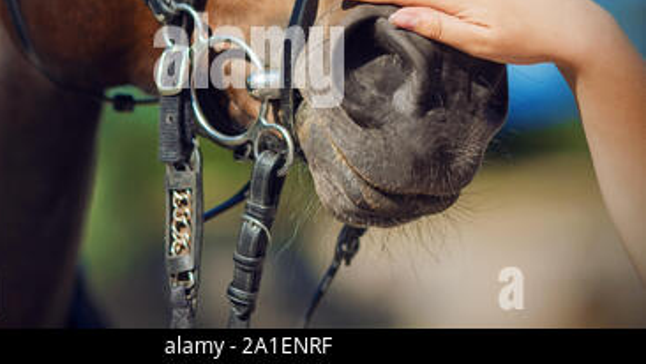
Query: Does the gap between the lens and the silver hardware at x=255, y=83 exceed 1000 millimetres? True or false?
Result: false
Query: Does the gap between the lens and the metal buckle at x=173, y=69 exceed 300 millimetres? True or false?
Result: true
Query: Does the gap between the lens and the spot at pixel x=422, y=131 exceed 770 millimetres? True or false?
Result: false
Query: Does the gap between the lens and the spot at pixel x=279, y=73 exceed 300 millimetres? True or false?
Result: true
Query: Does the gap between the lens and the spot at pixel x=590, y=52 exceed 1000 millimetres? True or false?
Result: false
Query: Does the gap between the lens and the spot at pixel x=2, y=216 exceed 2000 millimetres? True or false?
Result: false
